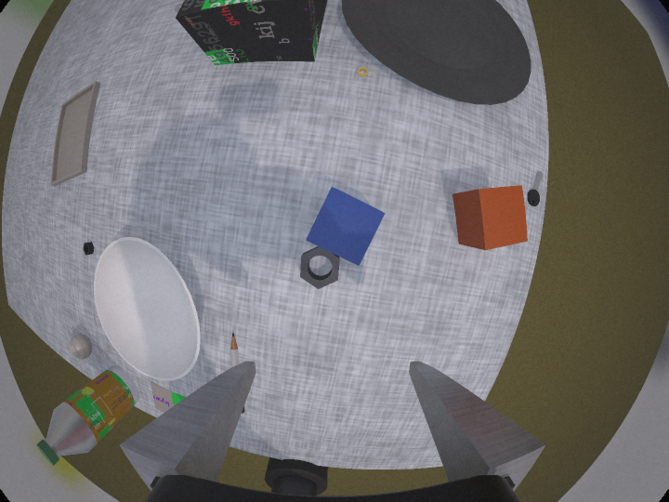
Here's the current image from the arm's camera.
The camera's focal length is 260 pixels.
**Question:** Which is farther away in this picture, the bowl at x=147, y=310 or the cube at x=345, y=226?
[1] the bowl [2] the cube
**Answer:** [1] the bowl

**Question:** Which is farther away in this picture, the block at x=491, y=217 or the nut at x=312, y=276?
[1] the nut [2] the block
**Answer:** [1] the nut

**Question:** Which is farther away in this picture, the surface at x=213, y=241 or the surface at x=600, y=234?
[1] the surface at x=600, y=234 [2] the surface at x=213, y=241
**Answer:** [1] the surface at x=600, y=234

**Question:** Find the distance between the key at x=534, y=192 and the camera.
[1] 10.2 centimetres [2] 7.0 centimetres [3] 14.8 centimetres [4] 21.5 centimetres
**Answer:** [4] 21.5 centimetres

